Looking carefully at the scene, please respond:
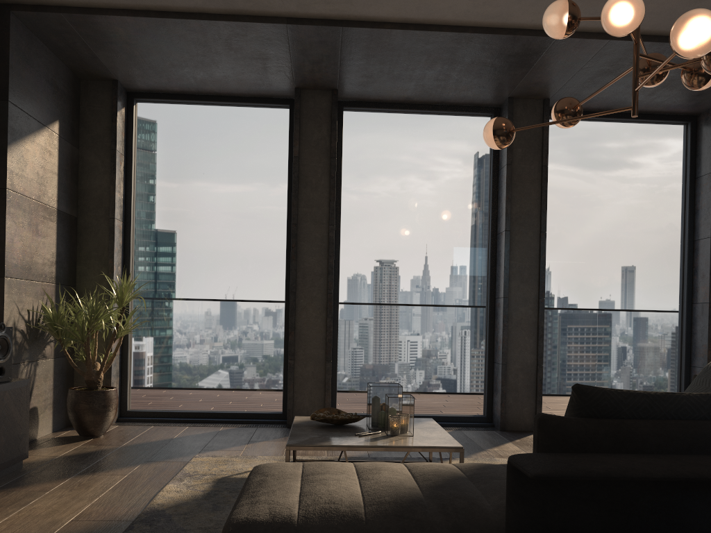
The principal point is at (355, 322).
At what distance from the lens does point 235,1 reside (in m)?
4.05

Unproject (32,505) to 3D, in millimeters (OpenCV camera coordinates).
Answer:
(-1619, 917, 3072)

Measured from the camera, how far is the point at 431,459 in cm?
411

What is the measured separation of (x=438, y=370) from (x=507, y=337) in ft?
2.34

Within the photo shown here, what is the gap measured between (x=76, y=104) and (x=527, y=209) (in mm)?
4056

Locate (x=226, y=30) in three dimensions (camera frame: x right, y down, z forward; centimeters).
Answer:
(-92, -208, 437)

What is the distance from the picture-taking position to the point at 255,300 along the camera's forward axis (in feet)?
18.7

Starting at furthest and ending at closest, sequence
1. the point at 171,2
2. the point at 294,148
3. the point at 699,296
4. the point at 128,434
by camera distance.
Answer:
1. the point at 699,296
2. the point at 294,148
3. the point at 128,434
4. the point at 171,2

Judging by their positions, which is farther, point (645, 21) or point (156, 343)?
point (156, 343)

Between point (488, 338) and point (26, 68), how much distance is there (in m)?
4.33

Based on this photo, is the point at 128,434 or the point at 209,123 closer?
the point at 128,434

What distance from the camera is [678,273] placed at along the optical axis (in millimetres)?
5907

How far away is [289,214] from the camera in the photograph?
5.67m

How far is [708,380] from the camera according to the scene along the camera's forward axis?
328 centimetres

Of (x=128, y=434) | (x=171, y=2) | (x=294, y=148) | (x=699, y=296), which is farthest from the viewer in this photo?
(x=699, y=296)

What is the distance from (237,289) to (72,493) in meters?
2.73

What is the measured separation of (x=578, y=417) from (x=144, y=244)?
4.65 meters

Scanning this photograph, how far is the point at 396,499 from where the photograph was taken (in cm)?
205

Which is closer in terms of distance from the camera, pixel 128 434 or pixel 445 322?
pixel 128 434

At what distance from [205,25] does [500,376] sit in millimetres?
3703

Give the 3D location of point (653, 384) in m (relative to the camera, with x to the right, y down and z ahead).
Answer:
(2.87, 0.60, 5.90)

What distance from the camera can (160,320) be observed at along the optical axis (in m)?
5.65

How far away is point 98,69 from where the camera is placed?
510 cm
